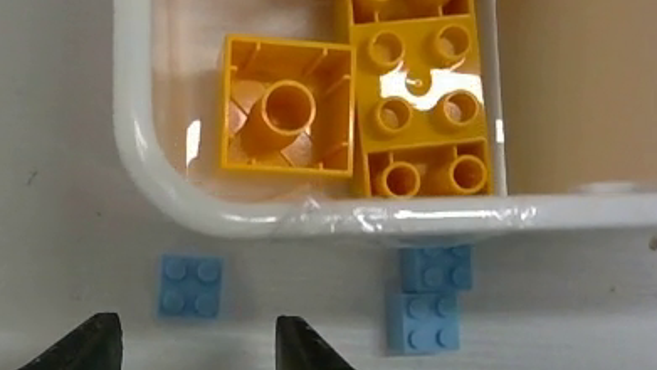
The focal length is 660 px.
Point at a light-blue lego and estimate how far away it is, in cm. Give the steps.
Location: (420, 320)
Edges: (387, 323), (457, 323)
Size in the image = 457 − 387 = 70 px
True size ≈ 1.8 cm
Depth = focal length × true size / size in the image = 660 × 1.8 / 70 = 17.0 cm
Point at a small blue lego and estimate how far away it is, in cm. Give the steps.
Location: (189, 295)
Edges: (161, 285), (221, 289)
Size in the image = √((221 − 161)² + (289 − 285)²) = 60 px
True size ≈ 1.5 cm
Depth = focal length × true size / size in the image = 660 × 1.5 / 60 = 16.5 cm
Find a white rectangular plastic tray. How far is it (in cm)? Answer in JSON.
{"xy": [629, 93], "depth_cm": 13.2}
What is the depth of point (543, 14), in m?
0.159
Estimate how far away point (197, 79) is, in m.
0.173
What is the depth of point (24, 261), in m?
0.167
